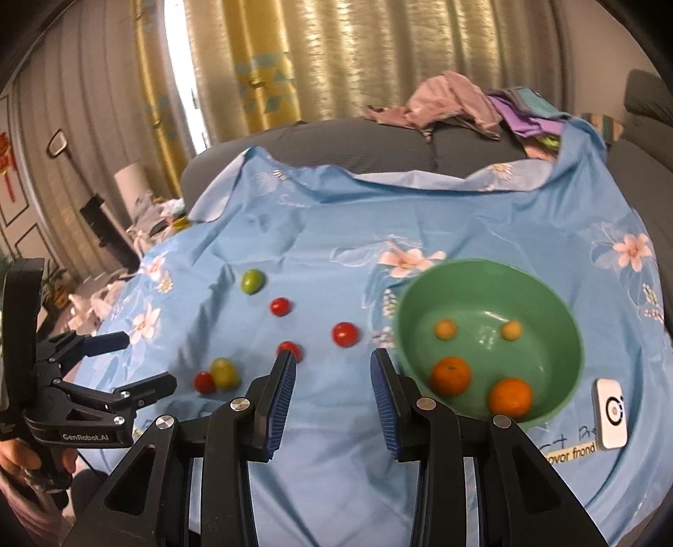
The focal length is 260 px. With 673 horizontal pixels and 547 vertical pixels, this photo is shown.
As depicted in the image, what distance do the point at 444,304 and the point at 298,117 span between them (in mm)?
1034

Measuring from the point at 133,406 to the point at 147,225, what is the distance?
0.781m

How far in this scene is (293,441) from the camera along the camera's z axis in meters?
0.212

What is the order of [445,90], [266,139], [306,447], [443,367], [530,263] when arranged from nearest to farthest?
[306,447], [443,367], [530,263], [445,90], [266,139]

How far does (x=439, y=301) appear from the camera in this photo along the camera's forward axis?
0.297 metres

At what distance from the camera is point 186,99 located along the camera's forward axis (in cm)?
78.9

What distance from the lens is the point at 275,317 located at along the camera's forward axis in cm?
36.6

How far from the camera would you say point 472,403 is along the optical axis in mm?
219

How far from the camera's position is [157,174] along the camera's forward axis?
1037 millimetres

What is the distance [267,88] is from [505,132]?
0.888 metres

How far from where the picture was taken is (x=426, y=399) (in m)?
0.078

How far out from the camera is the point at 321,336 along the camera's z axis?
0.329m

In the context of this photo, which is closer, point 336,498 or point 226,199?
point 336,498

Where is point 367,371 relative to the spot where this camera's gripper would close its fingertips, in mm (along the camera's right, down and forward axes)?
(34, 53, 139)

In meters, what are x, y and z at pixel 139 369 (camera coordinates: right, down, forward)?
(-0.306, 0.126, 0.308)

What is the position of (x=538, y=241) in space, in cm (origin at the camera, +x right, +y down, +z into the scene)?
(42.6, -10.0, 41.5)

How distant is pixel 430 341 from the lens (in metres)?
0.283

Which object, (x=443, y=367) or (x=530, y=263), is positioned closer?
(x=443, y=367)

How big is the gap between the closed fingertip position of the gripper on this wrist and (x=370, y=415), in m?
0.116

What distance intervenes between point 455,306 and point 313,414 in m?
0.212

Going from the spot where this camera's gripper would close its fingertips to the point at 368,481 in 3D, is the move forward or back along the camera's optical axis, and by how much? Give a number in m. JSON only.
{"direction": "forward", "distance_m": 0.050}

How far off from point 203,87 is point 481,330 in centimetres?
124.0

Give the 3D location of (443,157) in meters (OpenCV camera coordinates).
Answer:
(0.276, -0.335, 0.561)

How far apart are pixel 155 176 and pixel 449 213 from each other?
4.530ft

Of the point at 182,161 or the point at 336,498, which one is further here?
the point at 182,161

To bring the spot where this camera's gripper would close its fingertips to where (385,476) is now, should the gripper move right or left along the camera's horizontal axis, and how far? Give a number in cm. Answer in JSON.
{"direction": "right", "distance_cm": 4.3}

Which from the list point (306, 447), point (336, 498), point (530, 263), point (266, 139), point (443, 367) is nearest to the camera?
point (336, 498)
